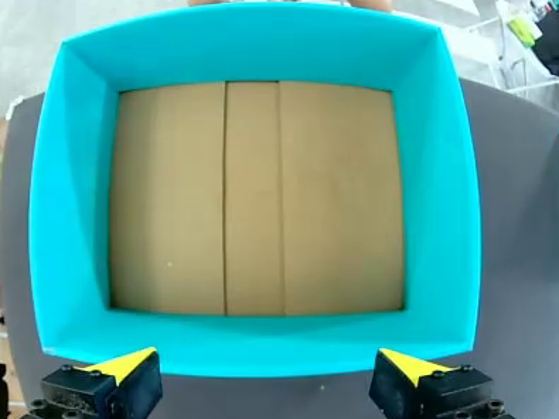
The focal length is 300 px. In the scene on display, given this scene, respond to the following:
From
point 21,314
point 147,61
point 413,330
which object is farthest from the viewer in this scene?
point 21,314

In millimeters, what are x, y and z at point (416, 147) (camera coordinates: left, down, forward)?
(-151, -71, 303)

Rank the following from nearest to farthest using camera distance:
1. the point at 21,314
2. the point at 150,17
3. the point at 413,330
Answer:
the point at 150,17 < the point at 413,330 < the point at 21,314

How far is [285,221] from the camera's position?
333 millimetres

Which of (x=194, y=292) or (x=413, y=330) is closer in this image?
(x=413, y=330)

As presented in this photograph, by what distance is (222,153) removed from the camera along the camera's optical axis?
337mm

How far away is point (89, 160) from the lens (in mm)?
283

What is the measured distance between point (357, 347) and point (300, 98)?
0.919 ft

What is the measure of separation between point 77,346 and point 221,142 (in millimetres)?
262

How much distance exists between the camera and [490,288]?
0.343m

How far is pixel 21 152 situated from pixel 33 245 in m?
0.268

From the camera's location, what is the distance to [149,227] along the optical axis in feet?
1.066

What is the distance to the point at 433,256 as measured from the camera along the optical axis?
27.0cm

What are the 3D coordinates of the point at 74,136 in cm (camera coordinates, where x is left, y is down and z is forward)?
(20.9, -8.1, 25.1)

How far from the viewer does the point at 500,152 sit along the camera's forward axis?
365 mm

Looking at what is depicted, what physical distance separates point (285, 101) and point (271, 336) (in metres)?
0.262

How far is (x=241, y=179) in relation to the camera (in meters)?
0.335

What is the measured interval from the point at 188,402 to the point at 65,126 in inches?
13.84

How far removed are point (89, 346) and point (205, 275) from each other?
6.03 inches

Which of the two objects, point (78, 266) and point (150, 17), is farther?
point (78, 266)

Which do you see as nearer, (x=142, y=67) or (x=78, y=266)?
(x=78, y=266)

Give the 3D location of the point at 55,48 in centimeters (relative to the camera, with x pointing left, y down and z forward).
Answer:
(122.0, -94.8, 114.5)

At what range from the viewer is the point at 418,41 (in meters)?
0.244
